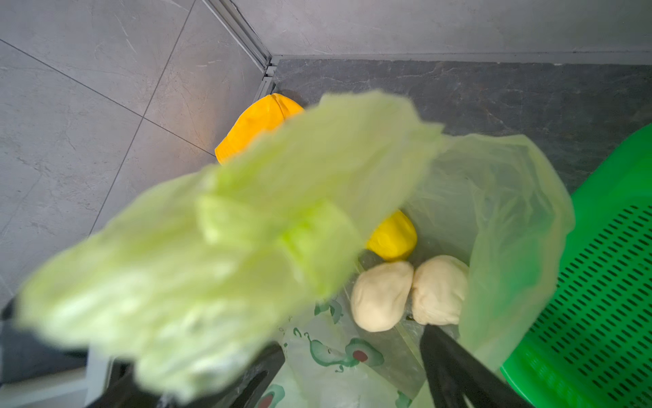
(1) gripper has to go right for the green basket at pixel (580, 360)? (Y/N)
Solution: Y.
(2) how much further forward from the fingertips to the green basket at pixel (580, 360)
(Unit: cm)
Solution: 8.2 cm.
